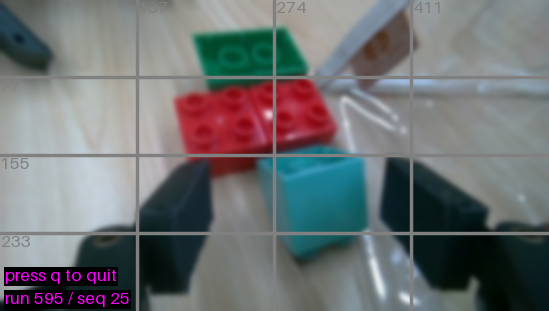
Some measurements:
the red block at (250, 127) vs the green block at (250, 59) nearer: the red block
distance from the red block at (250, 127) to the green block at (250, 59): 4.0 cm
